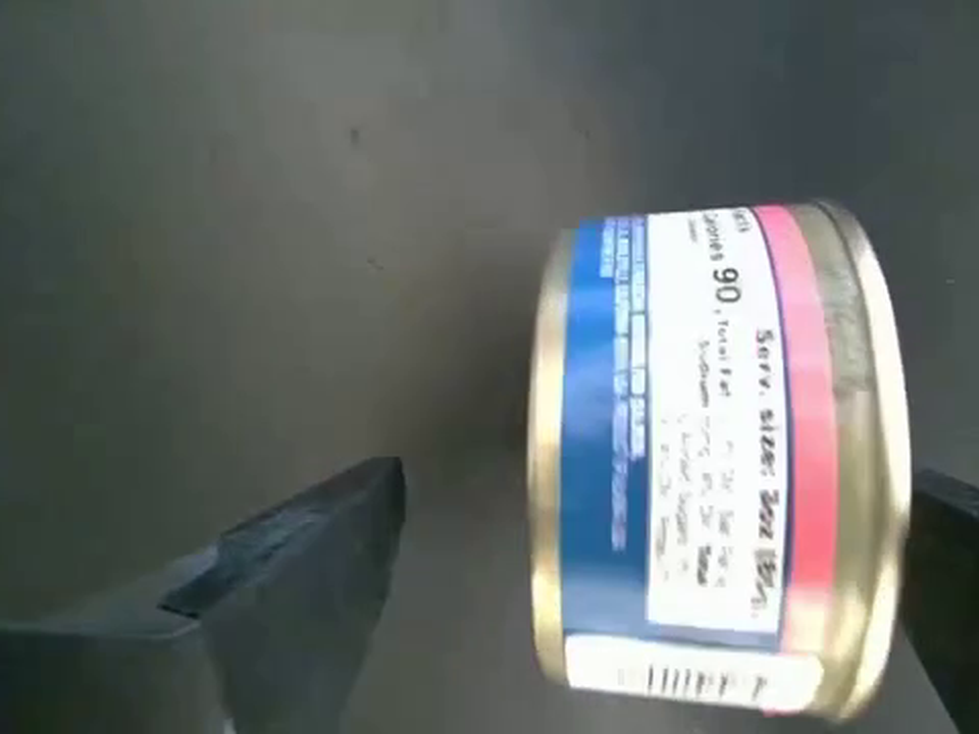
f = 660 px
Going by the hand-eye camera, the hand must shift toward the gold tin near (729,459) up.
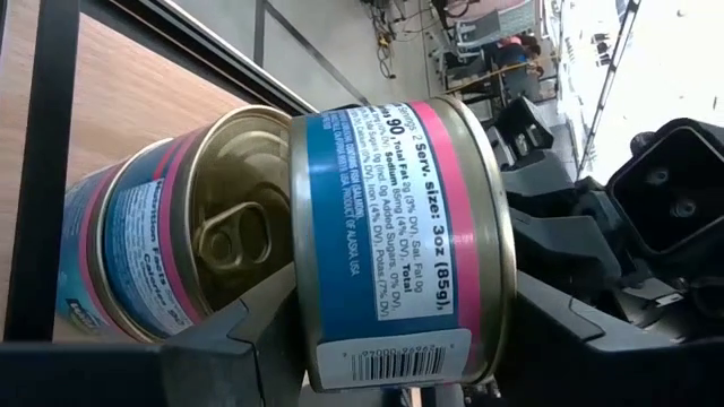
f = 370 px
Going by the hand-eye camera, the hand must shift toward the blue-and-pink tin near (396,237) up.
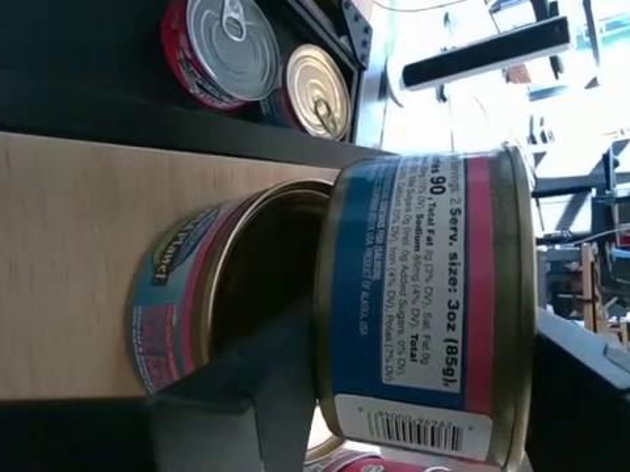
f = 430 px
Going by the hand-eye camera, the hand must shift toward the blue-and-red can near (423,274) up.
